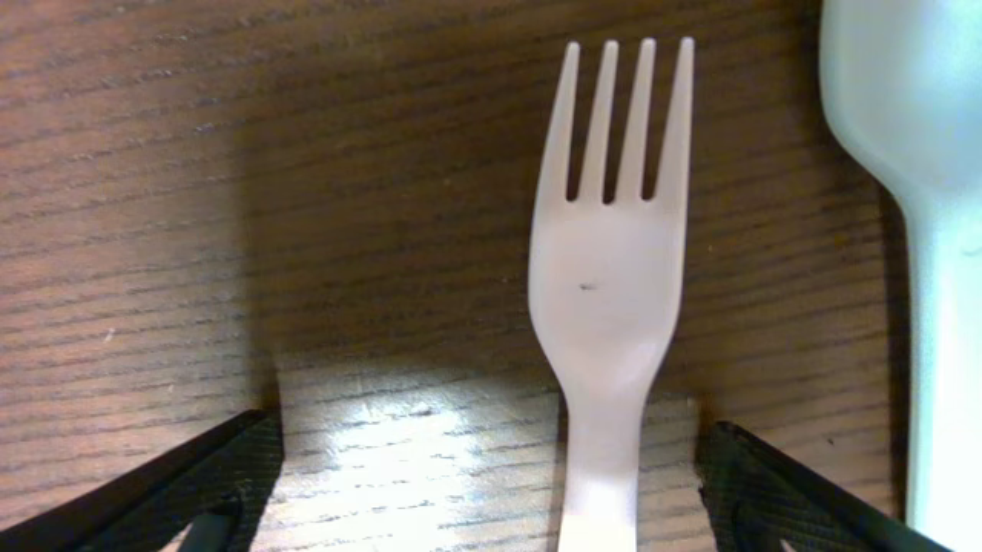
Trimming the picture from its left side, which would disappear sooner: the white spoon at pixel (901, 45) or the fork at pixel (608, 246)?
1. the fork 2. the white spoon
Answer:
1.
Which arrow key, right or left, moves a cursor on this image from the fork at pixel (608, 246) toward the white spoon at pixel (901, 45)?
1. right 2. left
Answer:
1.
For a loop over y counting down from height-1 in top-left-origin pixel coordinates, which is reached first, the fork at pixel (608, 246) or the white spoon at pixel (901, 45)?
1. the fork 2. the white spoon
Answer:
1.
